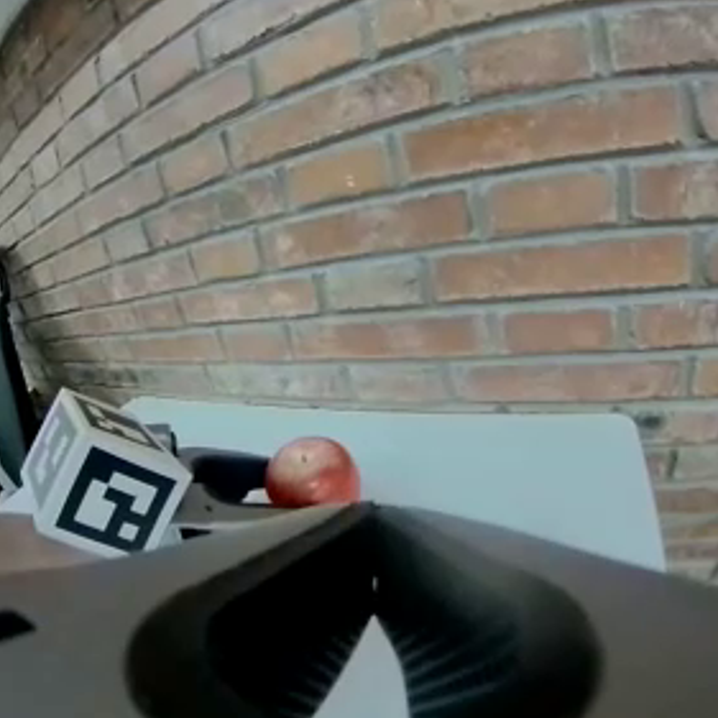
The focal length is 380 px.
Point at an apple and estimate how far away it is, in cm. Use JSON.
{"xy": [310, 473], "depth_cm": 28.6}
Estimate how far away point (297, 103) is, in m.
0.328
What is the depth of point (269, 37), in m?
0.306
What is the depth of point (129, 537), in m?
0.173
